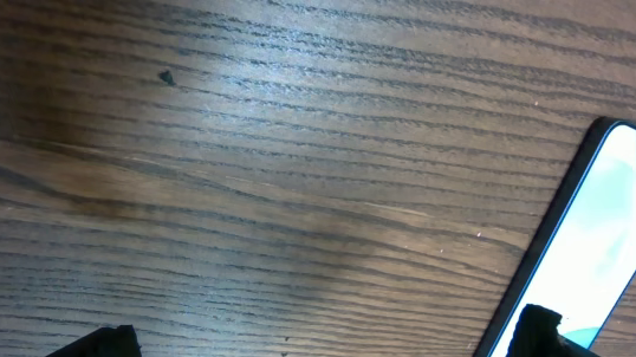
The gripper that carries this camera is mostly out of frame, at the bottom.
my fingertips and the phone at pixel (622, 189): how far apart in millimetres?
approximately 173 mm
